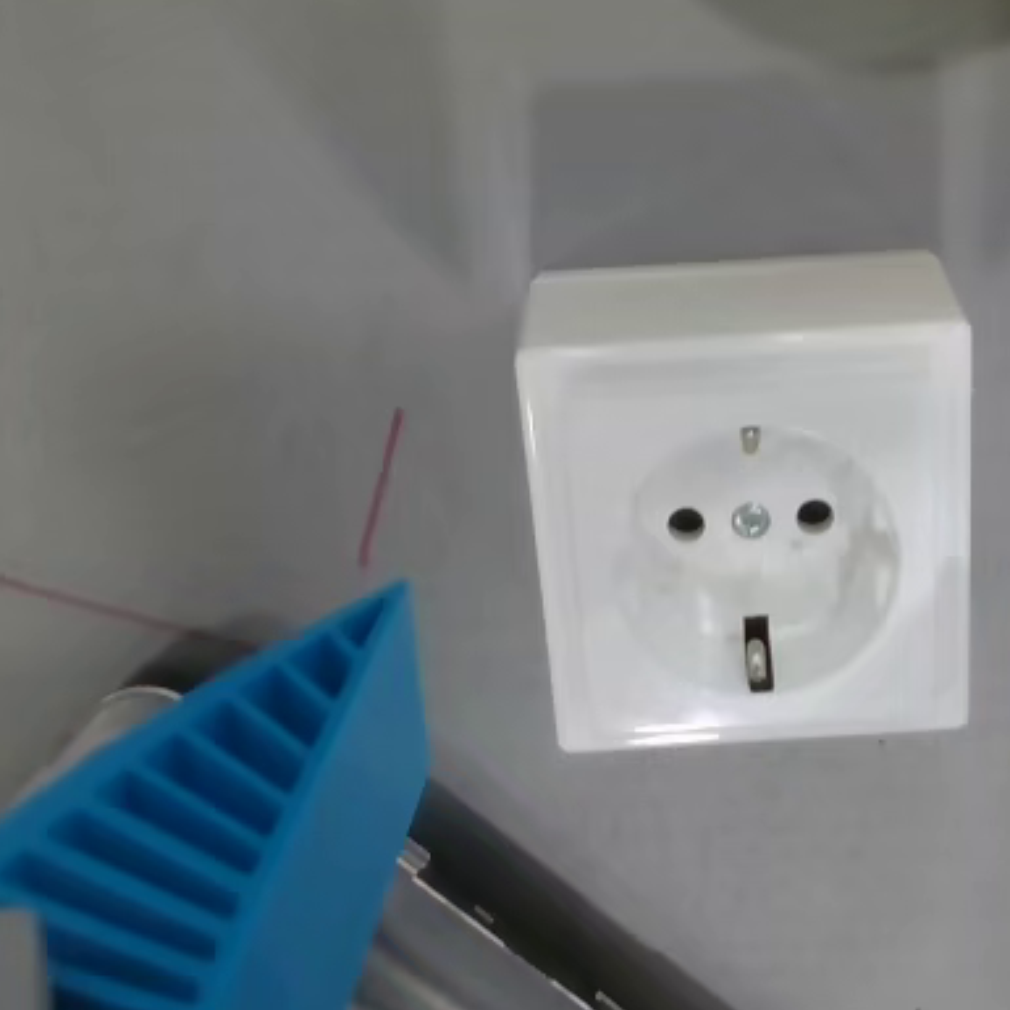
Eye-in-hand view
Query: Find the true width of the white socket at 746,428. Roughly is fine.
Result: 6 cm
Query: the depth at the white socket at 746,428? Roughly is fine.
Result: 21 cm
